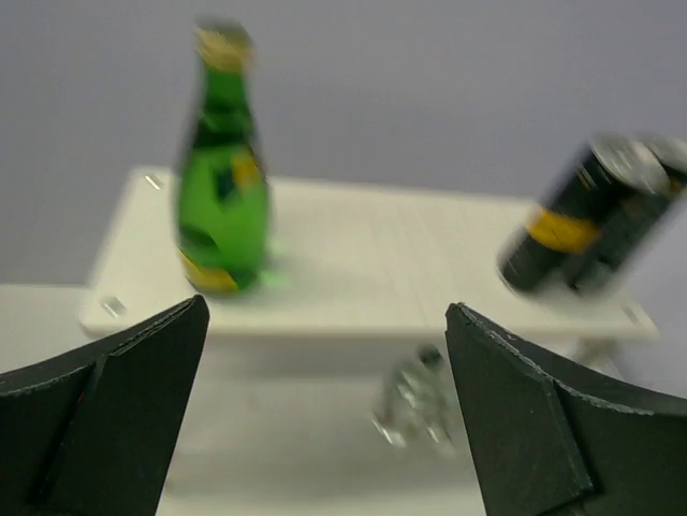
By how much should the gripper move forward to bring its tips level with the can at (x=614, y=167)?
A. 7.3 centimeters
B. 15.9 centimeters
B

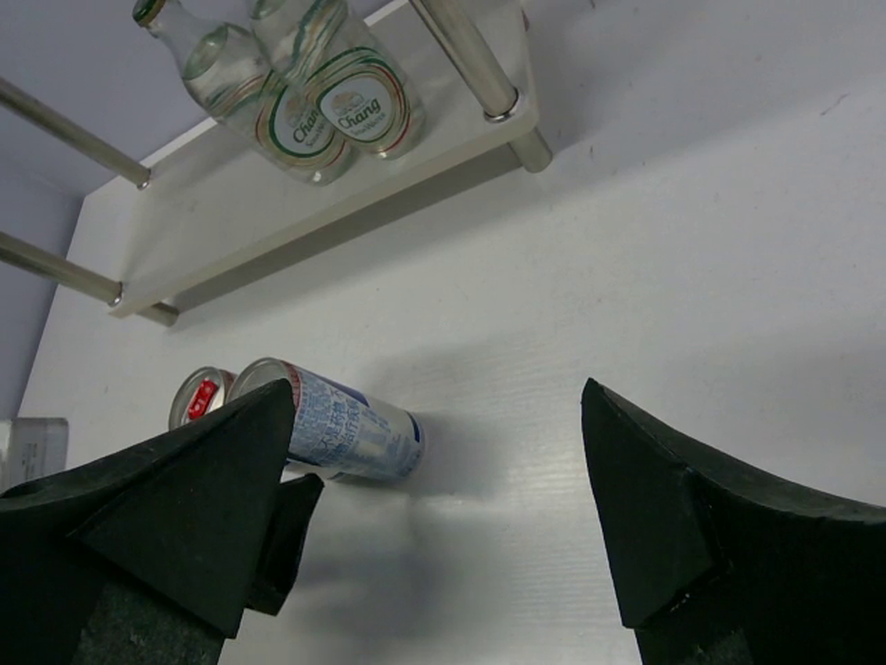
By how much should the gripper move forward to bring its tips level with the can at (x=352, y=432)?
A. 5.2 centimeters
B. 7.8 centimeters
B

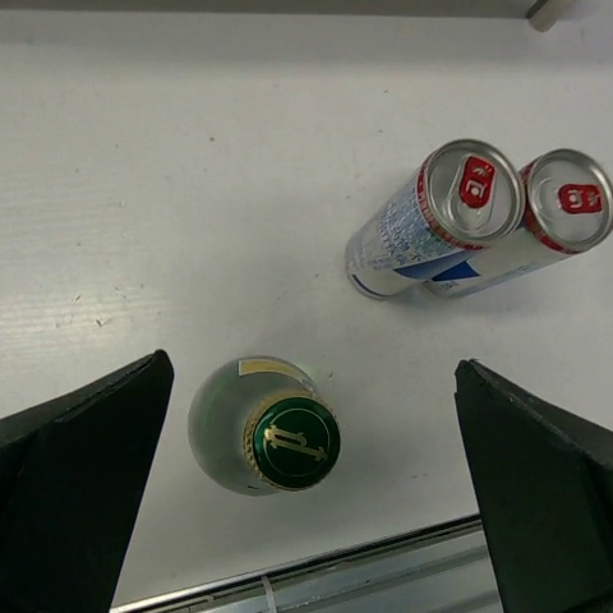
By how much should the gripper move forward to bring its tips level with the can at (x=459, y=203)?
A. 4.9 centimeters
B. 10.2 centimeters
B

